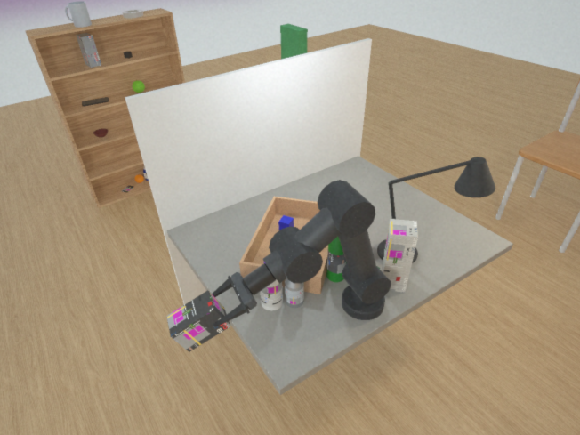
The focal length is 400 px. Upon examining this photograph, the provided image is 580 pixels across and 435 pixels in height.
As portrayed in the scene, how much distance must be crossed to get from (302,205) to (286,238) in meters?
0.587

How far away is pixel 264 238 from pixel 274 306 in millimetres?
333

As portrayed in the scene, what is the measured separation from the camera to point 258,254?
1.380m

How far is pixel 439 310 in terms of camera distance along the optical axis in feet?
6.431

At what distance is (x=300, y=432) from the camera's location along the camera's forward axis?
4.911ft

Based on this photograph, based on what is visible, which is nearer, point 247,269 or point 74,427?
point 247,269

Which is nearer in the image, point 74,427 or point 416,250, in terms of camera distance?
point 416,250

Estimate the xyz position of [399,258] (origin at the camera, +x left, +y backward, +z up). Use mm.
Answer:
(-313, -1158, -118)

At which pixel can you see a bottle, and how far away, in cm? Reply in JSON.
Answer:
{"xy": [294, 294], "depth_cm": 115.5}

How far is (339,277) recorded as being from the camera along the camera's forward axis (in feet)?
4.136

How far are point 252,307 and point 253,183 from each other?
0.810 m

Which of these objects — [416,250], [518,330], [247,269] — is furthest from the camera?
[518,330]

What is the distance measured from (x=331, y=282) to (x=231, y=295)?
317 mm

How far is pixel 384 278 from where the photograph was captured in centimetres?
108.0

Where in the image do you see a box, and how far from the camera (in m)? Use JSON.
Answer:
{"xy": [197, 321], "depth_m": 0.887}

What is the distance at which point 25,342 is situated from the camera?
1838mm

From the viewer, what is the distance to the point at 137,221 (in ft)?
8.501

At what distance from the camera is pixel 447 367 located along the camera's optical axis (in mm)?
1713

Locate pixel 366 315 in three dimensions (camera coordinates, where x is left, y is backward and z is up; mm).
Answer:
(-217, -1134, -277)
